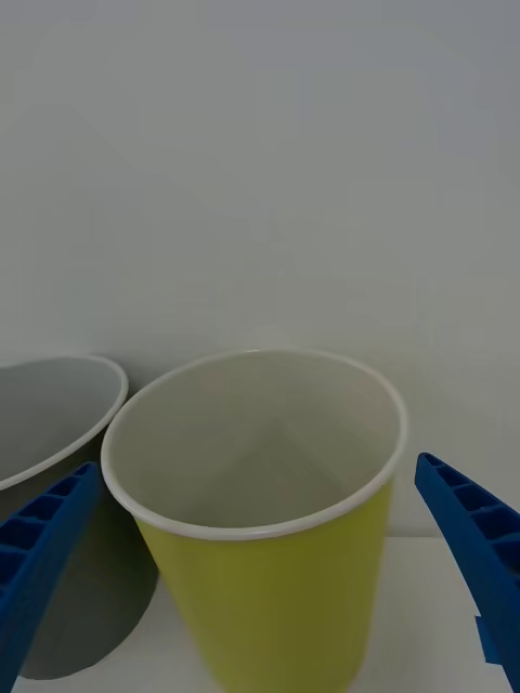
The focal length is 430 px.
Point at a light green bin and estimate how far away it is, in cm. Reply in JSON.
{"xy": [272, 606], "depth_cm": 25.0}
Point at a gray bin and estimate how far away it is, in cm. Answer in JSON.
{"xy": [103, 590], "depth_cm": 35.4}
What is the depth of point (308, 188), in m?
0.321
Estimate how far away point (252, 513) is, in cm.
42.9
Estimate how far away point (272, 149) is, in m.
0.318
